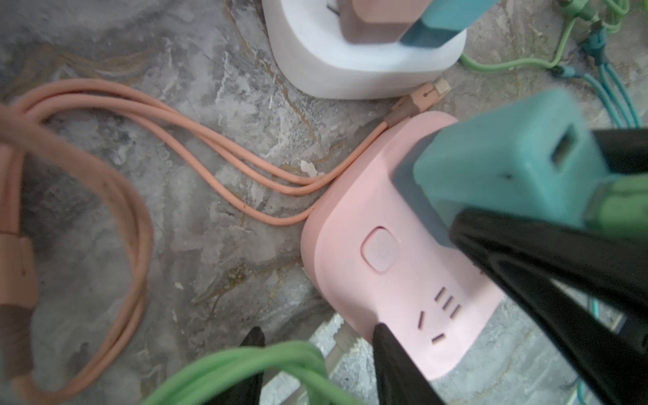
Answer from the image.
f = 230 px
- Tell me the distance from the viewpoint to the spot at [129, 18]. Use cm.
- Roughly 9.3 cm
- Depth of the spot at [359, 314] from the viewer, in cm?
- Roughly 9.3 cm
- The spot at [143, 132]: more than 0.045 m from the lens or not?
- Yes
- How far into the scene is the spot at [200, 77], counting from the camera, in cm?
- Roughly 10.1 cm
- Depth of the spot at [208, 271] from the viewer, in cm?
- Roughly 10.2 cm
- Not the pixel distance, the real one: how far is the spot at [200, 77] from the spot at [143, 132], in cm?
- Roughly 3.3 cm
